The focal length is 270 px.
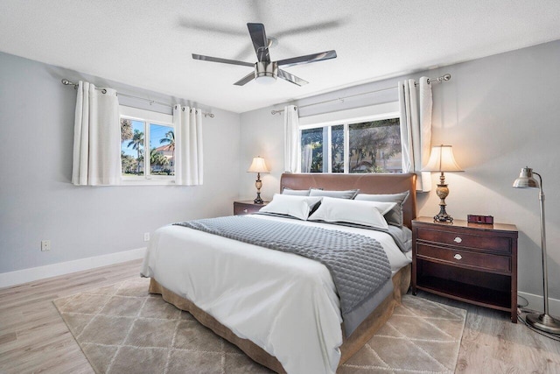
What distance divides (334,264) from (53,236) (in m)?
3.43

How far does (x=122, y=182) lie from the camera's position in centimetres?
379

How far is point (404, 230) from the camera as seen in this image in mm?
2779

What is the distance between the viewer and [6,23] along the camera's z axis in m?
2.29

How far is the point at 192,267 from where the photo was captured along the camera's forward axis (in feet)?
7.00

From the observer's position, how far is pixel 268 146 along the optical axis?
16.0 ft

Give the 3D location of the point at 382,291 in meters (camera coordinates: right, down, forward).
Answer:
(0.75, 0.76, 1.97)

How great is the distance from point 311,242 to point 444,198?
5.57ft

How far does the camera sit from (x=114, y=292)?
2746 mm

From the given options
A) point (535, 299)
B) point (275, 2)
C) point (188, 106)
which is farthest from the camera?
point (188, 106)

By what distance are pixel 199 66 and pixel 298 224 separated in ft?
7.01

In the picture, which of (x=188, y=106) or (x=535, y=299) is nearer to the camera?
(x=535, y=299)

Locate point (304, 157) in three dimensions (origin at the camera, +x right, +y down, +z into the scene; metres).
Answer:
(0.42, -0.50, 4.47)

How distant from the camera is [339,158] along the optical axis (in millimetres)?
4047

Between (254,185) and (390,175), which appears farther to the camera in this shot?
(254,185)

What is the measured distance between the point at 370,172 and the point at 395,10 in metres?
2.02

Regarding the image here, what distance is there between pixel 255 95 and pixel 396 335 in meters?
3.59

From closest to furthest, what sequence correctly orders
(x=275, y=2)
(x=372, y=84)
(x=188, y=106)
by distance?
(x=275, y=2) → (x=372, y=84) → (x=188, y=106)

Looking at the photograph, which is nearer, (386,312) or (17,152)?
(386,312)

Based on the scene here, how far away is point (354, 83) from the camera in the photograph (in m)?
3.66

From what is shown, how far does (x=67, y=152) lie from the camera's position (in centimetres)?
332

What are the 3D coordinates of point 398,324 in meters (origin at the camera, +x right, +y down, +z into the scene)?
(0.97, 1.12, 2.19)

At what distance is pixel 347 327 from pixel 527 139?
2.58 m
